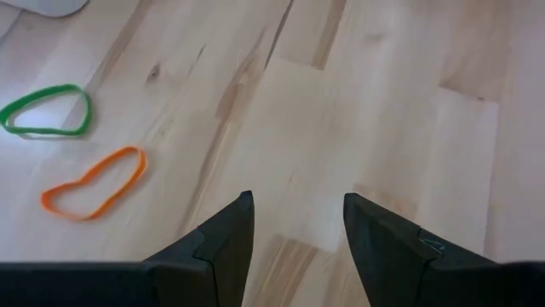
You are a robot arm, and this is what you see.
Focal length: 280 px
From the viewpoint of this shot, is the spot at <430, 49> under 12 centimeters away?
No.
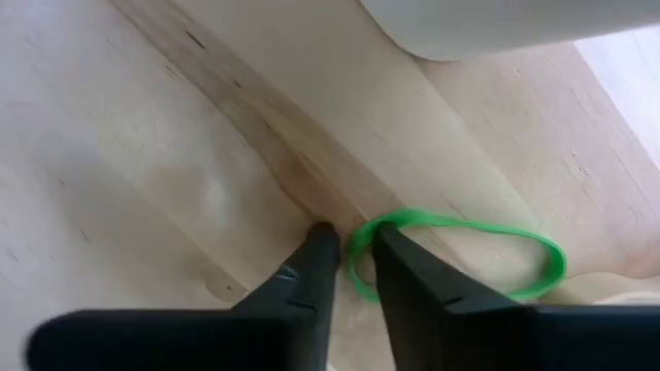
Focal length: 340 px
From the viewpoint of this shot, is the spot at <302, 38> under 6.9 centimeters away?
No.
